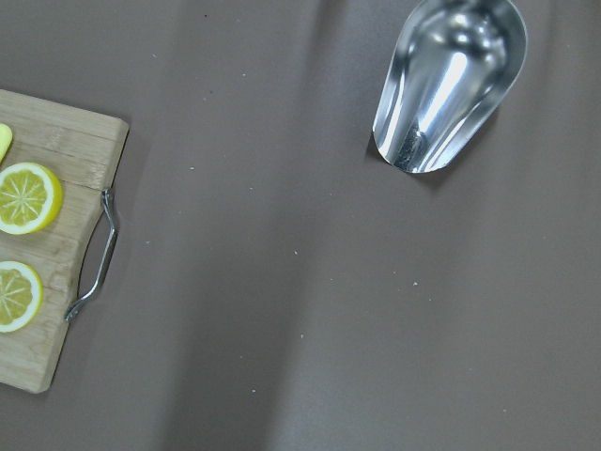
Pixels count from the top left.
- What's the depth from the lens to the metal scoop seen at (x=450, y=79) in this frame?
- 362 millimetres
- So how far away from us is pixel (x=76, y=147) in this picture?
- 373 millimetres
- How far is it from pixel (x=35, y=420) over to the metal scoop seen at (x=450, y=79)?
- 456 millimetres
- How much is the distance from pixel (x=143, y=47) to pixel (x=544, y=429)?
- 475 millimetres
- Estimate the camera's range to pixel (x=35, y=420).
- 369 millimetres
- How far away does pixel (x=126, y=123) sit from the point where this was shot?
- 382 millimetres
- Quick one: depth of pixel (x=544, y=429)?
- 346 millimetres
